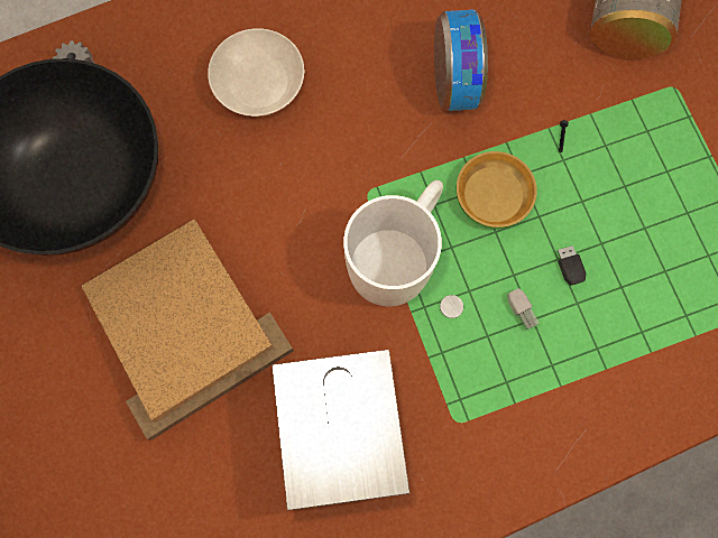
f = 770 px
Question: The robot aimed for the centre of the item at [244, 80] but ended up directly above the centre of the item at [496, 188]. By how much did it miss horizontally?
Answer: ~24.1 centimetres

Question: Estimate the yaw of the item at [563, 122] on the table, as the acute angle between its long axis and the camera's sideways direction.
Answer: ~80°

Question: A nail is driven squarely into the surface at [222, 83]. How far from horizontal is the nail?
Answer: ~48°

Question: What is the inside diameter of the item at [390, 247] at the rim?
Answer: ~7.1 centimetres

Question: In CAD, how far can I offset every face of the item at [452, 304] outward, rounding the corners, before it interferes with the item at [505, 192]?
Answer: ~6.6 centimetres

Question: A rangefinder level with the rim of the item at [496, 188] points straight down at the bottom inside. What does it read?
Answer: ~1.4 centimetres

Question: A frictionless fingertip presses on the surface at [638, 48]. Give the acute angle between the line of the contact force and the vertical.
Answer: ~90°

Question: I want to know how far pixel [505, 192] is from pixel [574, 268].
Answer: ~9.2 centimetres

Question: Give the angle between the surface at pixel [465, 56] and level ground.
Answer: ~24°

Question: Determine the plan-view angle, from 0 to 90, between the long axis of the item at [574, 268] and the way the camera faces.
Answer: ~17°

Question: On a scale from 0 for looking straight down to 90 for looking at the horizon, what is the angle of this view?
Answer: ~14°

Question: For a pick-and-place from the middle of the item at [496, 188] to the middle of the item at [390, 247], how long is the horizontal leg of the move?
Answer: ~11.6 centimetres

